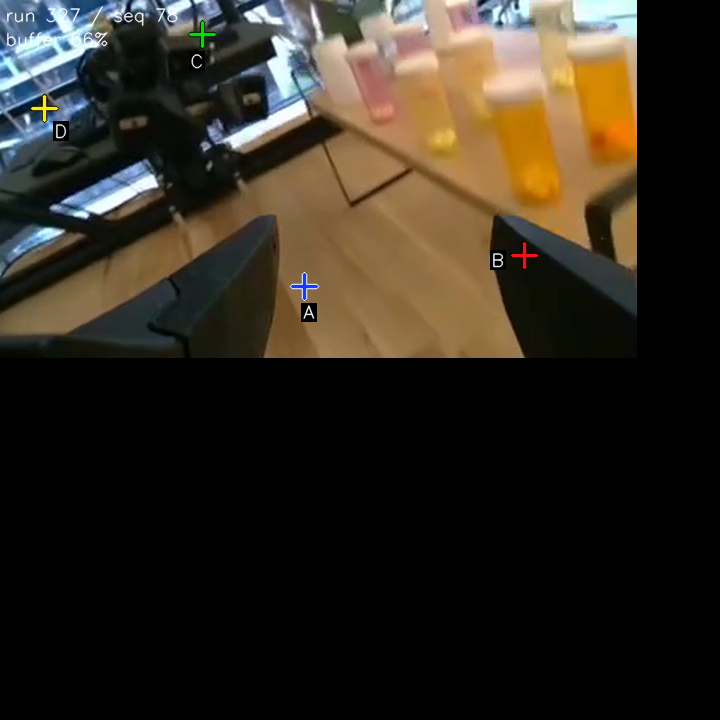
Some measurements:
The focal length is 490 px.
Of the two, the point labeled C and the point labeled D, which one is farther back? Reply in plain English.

The point labeled D.

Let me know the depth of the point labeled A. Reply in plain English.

It's about 50.2cm away.

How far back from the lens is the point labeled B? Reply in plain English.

About 8.9cm from the camera.

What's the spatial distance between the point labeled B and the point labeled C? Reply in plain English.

Approximately 57.5cm.

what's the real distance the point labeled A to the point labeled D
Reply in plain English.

The distance is about 363.4cm.

